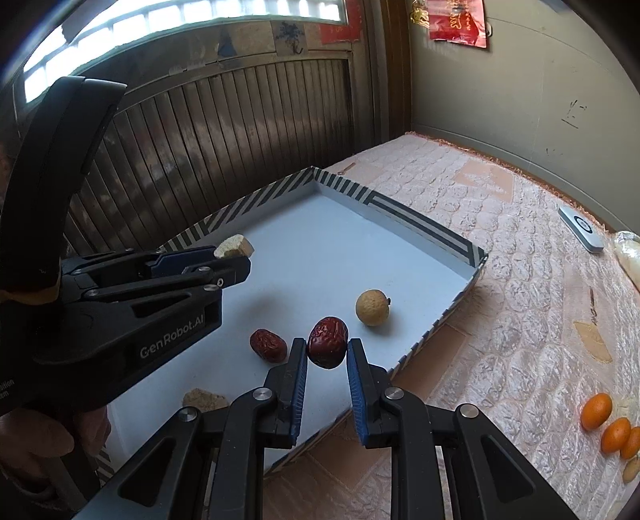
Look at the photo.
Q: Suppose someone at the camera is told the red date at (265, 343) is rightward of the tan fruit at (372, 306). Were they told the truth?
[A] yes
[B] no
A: B
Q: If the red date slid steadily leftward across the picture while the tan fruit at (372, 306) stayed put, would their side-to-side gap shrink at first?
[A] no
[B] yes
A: A
